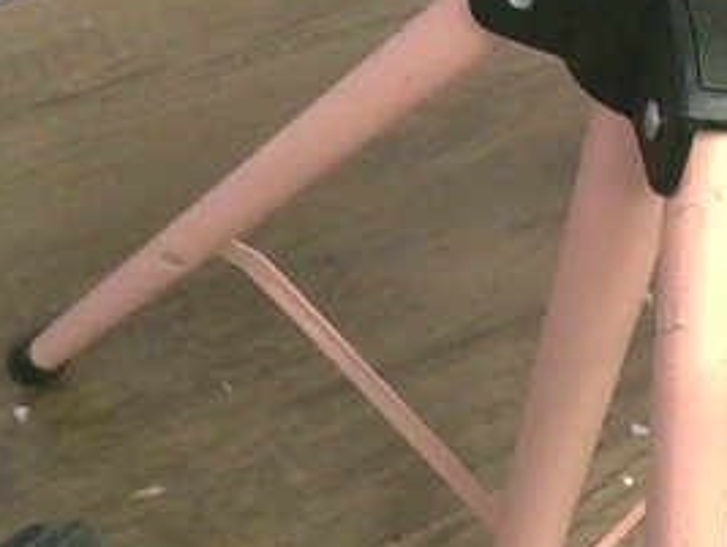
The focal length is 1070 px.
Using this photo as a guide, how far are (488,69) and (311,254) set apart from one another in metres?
0.151

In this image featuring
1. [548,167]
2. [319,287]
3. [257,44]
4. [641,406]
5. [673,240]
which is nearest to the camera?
[673,240]

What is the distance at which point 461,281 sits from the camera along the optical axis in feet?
1.492

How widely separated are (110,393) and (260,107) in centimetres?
16.8

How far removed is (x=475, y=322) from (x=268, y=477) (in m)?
0.105

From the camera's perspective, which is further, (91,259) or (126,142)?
(126,142)

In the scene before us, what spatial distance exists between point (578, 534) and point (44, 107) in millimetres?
318

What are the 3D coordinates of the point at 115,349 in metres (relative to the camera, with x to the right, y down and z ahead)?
(-0.096, 0.029, 0.434)

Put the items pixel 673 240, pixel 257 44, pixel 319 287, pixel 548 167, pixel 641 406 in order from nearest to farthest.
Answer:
pixel 673 240 → pixel 641 406 → pixel 319 287 → pixel 548 167 → pixel 257 44

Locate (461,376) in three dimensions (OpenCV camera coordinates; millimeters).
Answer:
(39, 41, 425)

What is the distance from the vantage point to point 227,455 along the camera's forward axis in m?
0.404

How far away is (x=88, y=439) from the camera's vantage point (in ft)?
1.343

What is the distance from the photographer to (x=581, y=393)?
0.804 ft

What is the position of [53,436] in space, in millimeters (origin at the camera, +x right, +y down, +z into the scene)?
(-113, 59, 410)

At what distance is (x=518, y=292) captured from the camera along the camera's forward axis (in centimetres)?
45.1

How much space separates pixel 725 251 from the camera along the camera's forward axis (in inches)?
5.87

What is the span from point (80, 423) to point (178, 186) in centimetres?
12.3

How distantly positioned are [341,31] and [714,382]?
1.437ft

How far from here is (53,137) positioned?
508mm

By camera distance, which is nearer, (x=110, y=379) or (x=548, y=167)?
(x=110, y=379)

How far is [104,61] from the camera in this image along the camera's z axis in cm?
54.3

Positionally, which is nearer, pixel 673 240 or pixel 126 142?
pixel 673 240

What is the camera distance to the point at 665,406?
0.503 feet
